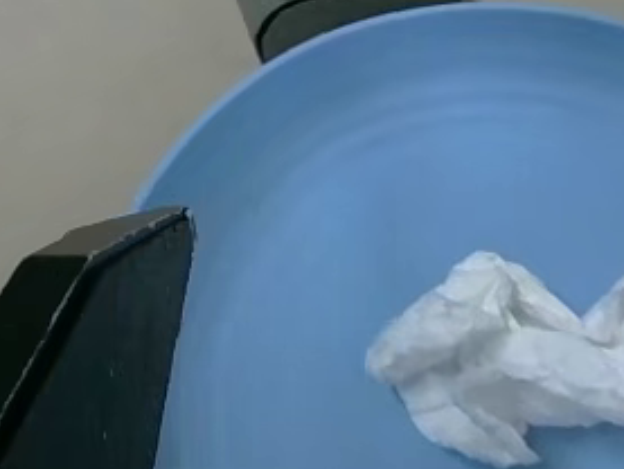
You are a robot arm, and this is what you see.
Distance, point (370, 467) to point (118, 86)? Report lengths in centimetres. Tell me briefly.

The segment joining point (370, 467) and point (118, 86) has a length of 11.4 cm.

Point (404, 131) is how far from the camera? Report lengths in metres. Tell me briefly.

From where the picture was taken, point (404, 131) is about 0.213 m away.

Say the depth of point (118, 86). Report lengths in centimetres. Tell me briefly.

Looking through the camera, point (118, 86) is about 22.9 cm away.

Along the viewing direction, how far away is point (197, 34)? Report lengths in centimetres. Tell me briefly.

Along the camera's viewing axis, point (197, 34) is 23.7 cm out.

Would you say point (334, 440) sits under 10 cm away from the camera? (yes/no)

no

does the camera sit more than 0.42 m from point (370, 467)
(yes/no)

no

